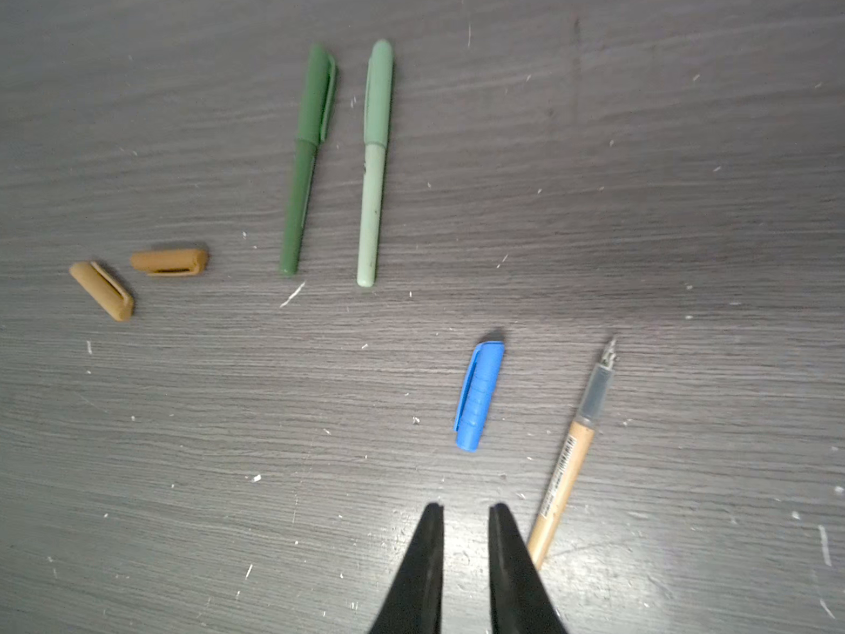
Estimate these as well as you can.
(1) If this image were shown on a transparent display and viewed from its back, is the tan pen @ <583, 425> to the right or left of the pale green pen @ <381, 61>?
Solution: left
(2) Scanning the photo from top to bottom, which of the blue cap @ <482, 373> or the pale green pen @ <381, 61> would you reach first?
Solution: the pale green pen
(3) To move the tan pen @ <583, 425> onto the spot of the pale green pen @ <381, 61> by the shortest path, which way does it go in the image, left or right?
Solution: left
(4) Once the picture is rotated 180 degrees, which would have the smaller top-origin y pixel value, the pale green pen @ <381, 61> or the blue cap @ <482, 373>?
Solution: the blue cap
